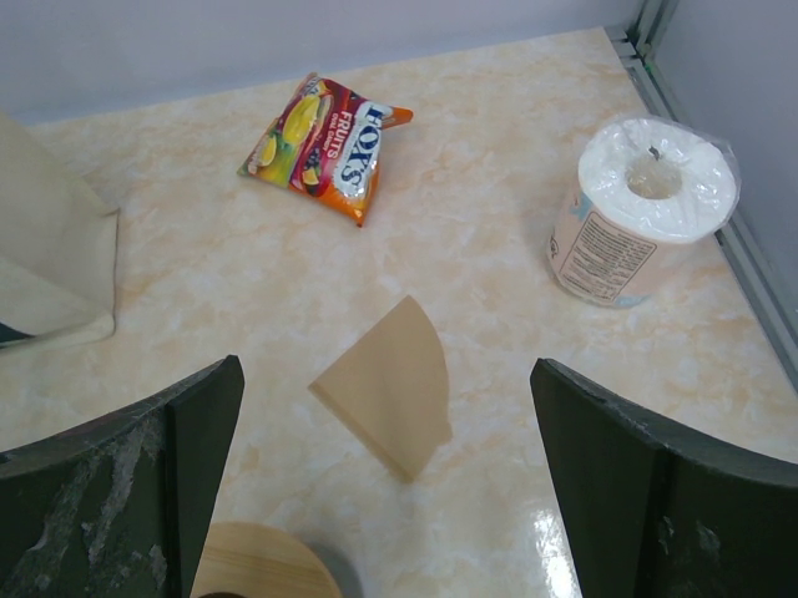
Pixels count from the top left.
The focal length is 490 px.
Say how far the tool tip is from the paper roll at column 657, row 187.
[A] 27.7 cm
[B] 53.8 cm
[A]
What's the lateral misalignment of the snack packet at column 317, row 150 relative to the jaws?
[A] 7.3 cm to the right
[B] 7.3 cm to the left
[B]
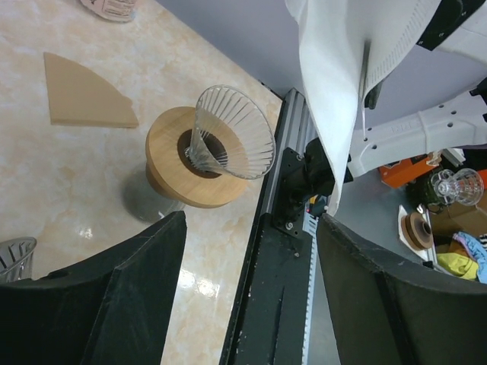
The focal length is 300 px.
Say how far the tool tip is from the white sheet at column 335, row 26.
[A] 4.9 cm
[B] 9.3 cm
[B]
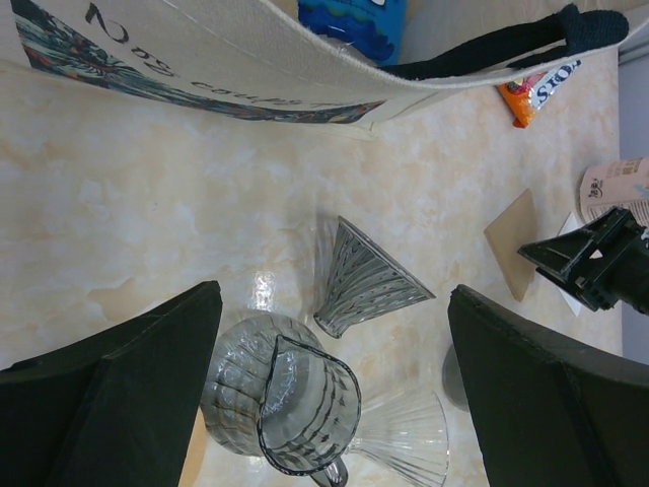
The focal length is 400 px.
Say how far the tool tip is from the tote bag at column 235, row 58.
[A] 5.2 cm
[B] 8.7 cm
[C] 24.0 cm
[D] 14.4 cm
[B]
